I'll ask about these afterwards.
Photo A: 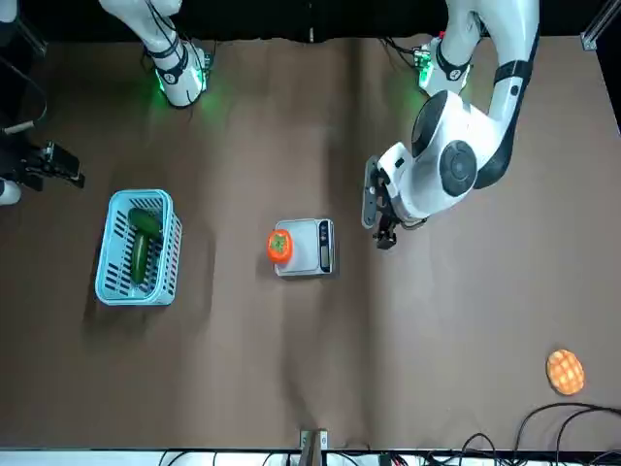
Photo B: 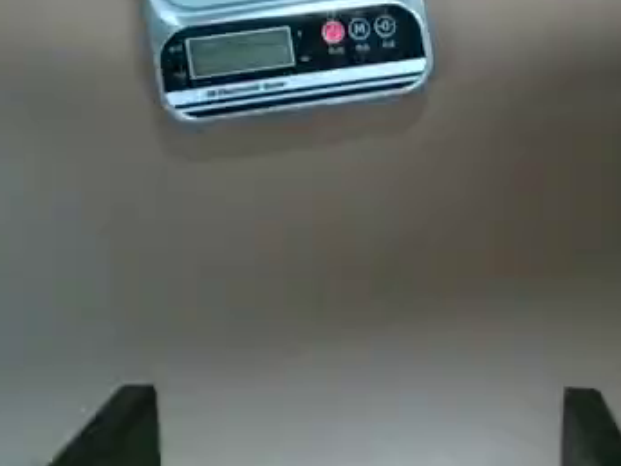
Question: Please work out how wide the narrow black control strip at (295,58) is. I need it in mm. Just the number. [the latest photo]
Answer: 32

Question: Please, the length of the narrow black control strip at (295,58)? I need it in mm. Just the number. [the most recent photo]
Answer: 139

